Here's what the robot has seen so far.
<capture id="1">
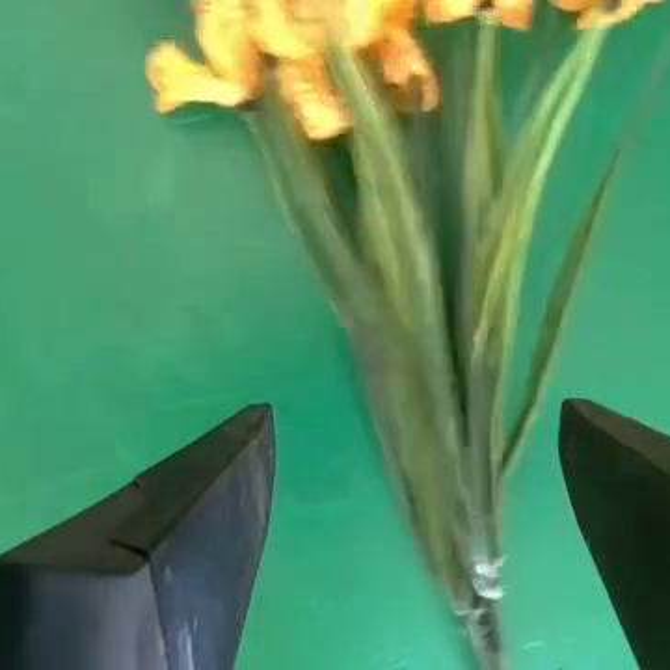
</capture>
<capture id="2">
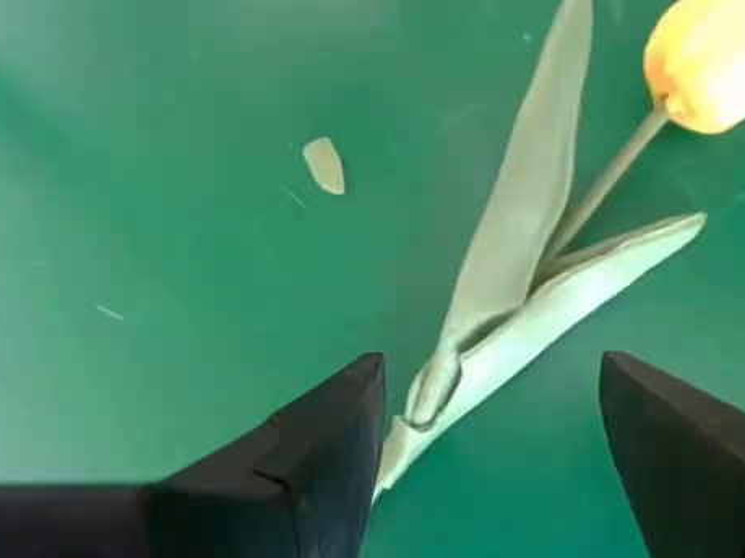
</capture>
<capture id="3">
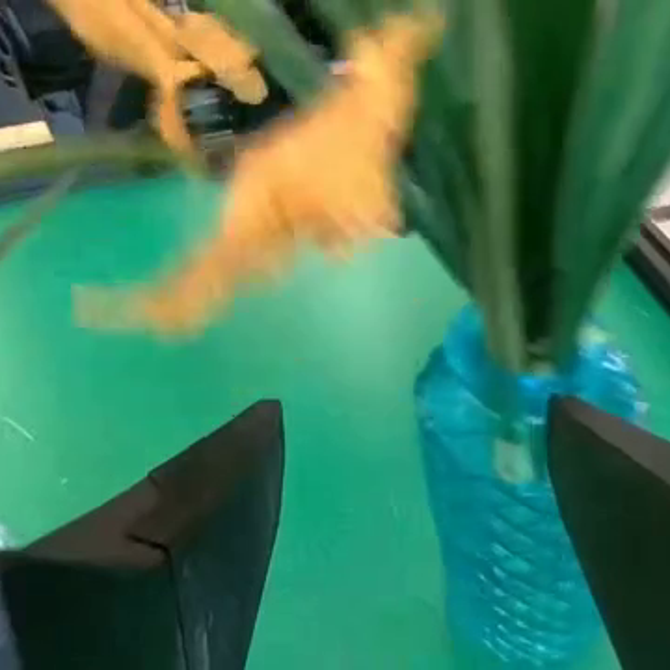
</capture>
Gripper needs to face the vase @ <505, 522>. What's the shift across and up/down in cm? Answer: right: 2.6, down: 3.6
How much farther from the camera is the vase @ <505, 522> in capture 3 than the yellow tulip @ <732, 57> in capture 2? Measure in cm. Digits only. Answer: 2.1
